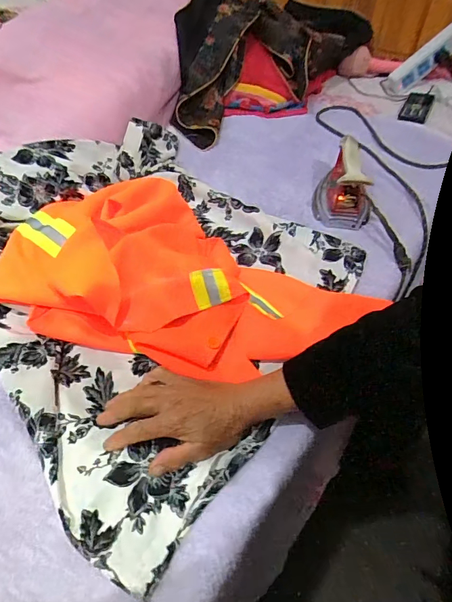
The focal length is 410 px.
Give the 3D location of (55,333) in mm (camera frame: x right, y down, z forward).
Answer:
(-215, 40, 521)

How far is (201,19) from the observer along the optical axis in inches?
38.26

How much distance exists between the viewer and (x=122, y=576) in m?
0.36

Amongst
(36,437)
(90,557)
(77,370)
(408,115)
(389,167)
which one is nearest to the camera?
(90,557)

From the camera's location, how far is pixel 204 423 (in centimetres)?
44.1

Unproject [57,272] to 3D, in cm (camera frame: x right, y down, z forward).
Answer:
(-21.7, -3.7, 53.4)

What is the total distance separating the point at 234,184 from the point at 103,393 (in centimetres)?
45.3

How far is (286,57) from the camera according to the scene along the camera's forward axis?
36.79 inches

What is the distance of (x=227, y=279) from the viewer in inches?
22.03

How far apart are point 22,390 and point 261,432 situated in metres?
0.27

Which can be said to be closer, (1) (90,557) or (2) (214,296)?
(1) (90,557)

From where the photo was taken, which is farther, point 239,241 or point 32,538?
point 239,241

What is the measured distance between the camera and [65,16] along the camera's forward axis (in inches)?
35.27

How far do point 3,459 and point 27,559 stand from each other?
0.10m

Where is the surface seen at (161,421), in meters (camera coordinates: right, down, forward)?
(-0.069, 0.128, 0.441)

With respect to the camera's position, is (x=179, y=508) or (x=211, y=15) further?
(x=211, y=15)

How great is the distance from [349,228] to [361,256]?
63 millimetres

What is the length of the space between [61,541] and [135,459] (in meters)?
0.10

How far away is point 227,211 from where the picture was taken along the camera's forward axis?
69.9 centimetres

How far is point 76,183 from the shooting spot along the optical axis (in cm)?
68.5

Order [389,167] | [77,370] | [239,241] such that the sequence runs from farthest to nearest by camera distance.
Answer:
[389,167] > [239,241] > [77,370]

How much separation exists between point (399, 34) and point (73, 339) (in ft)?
3.95

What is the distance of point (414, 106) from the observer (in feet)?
2.99
